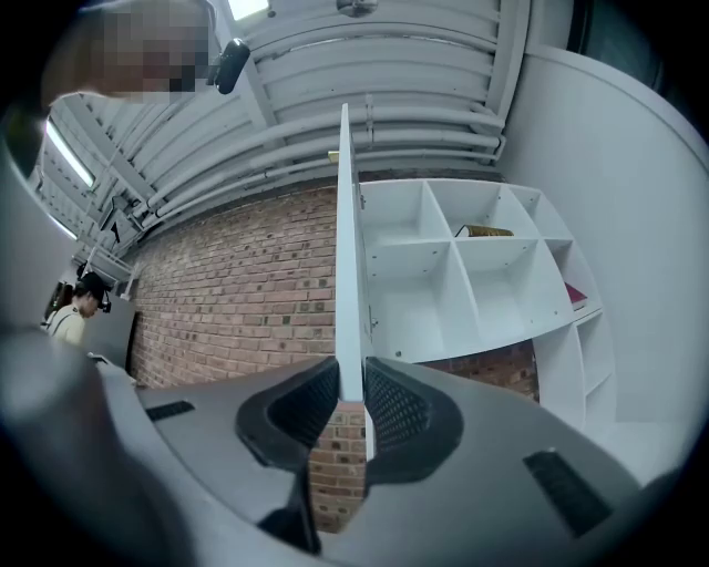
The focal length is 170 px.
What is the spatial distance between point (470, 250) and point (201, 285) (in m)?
1.516

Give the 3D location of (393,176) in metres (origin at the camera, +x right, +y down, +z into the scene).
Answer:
(0.299, -0.773, 1.133)

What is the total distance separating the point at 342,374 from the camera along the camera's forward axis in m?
0.102

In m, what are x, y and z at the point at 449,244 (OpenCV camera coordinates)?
(0.290, -0.105, 0.465)

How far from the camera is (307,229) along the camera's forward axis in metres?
0.973

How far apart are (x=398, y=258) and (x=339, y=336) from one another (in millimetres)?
460

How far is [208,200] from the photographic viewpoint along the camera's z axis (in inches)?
51.53

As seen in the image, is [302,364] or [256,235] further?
[256,235]

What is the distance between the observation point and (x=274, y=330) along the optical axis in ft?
2.386

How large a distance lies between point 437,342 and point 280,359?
65.2 centimetres

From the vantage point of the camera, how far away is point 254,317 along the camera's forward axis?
76.8cm

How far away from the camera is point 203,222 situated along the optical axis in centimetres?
125.4

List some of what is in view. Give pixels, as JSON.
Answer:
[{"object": "person", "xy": [72, 316]}]

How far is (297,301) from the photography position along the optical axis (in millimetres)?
778

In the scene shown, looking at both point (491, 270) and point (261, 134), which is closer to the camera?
point (491, 270)

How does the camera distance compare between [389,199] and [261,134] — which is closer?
[389,199]

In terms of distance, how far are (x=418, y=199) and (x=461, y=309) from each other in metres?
0.506

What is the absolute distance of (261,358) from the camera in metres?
0.674
